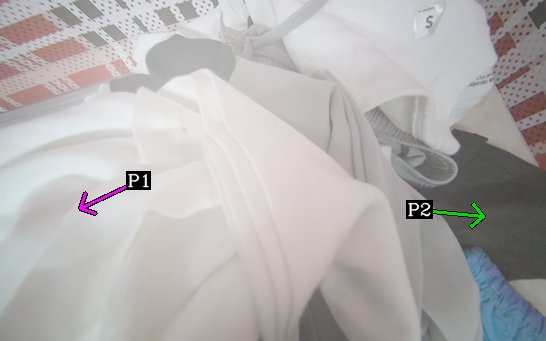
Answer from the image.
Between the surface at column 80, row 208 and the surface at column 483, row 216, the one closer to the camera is the surface at column 80, row 208.
